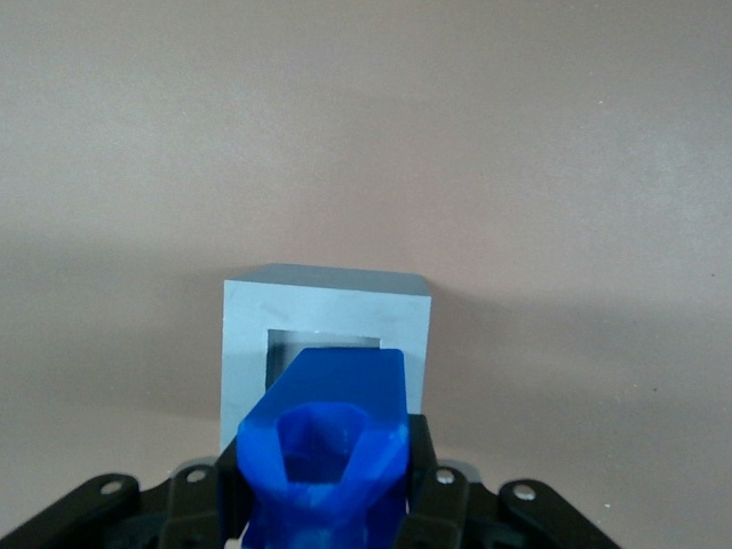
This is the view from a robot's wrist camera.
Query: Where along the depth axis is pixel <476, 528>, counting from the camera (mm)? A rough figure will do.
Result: 96 millimetres
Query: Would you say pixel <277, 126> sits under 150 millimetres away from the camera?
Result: no
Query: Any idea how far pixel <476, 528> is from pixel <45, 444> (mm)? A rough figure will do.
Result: 310 millimetres
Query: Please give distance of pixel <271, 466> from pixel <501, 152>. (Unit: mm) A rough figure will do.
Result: 216 millimetres
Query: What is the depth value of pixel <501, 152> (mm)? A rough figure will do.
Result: 257 millimetres
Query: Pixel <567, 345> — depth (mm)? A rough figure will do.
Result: 272 millimetres
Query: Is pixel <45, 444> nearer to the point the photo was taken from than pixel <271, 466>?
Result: no
